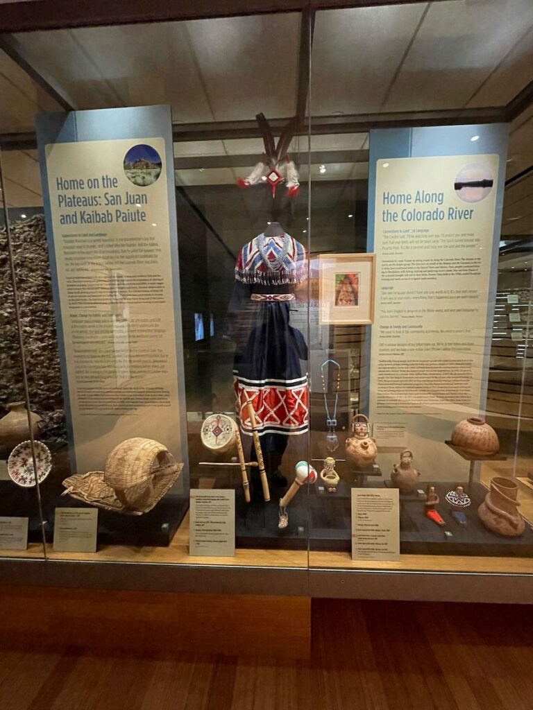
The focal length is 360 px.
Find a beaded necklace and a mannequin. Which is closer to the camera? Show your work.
Beaded necklace: at (329, 418), depth ≈ 212.6 cm
Mannequin: at (268, 343), depth ≈ 188.5 cm
Compare the depths: 188.5 < 212.6
Closer to the camera: mannequin
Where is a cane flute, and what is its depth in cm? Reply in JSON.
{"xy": [258, 451], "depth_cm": 175.1}
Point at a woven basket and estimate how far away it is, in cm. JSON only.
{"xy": [128, 478], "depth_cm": 158.4}
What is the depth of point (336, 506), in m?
1.767
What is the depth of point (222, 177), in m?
2.037
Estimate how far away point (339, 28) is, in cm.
158.8
